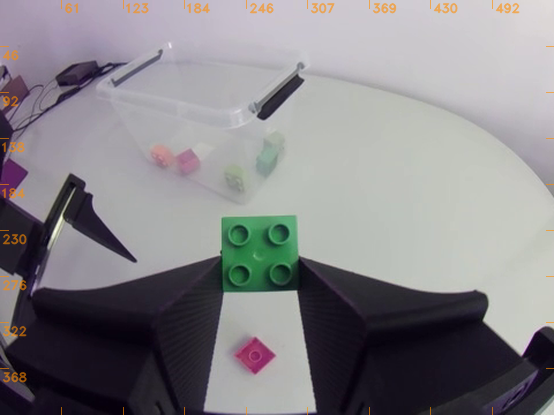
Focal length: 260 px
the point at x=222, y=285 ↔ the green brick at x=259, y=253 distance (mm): 21
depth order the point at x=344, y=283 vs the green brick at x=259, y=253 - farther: green brick at x=259, y=253
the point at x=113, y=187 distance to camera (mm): 415
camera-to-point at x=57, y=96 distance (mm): 733
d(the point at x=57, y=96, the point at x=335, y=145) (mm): 1113
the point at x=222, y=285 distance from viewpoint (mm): 105
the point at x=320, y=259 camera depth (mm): 330
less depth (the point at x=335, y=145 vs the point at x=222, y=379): point at x=222, y=379
